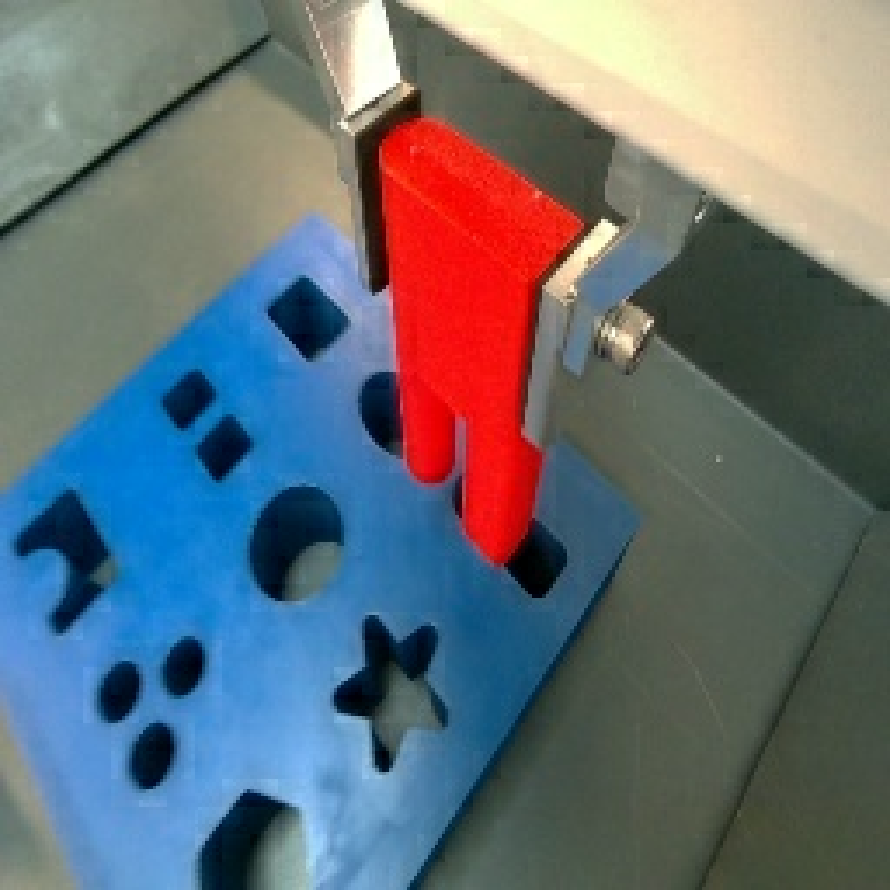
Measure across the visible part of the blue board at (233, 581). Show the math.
Real size: about 23.0 cm
Endpoints: (75, 435), (468, 798)
Size in the image = sqrt((468 - 75)^2 + (798 - 435)^2) = 535 px
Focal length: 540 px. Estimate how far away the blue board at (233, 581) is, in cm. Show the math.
Distance from the camera = focal length * real size / size in the image = 540 * 23.0 / 535 = 23.2 cm
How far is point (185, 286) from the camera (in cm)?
37.6
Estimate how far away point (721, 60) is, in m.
0.07
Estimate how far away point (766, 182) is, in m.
0.07
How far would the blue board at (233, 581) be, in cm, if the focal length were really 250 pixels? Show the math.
Distance from the camera = focal length * real size / size in the image = 250 * 23.0 / 535 = 10.7 cm
